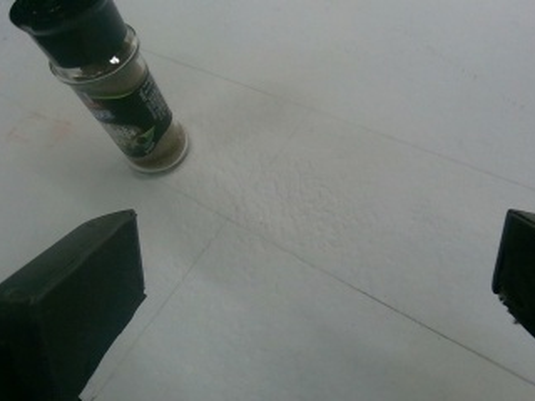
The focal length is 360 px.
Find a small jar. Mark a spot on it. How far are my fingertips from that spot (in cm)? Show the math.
Where the fingertips would meet: pixel (312, 221), depth ~ 11.2 cm
Small jar: pixel (86, 39), depth ~ 14.8 cm
Forward = object depth - fingertip depth = 14.8 - 11.2 = 3.6 cm
Right of the fingertips ~ -9.0 cm
Down from the fingertips ~ -7.2 cm
Total distance = sqrt(forward**2 + right**2 + down**2) = sqrt(3.6**2 + (-9.0)**2 + (-7.2)**2) = 12.1 cm
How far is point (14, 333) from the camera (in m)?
0.055
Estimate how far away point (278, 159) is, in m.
0.221
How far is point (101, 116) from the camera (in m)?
0.181
